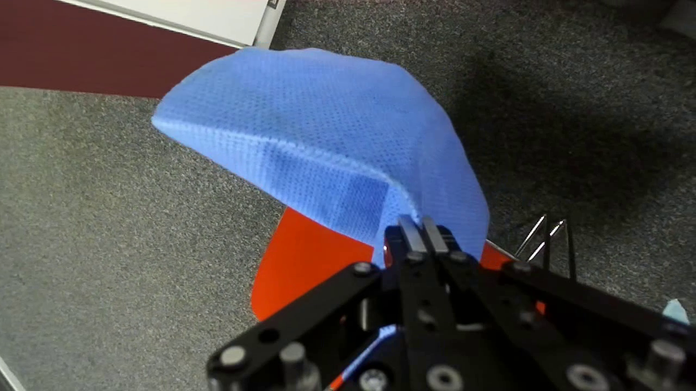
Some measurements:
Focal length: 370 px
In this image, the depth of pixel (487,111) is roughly 0.96 metres.
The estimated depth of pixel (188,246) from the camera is 1.55 metres.
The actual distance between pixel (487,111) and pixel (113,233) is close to 1.72 metres.
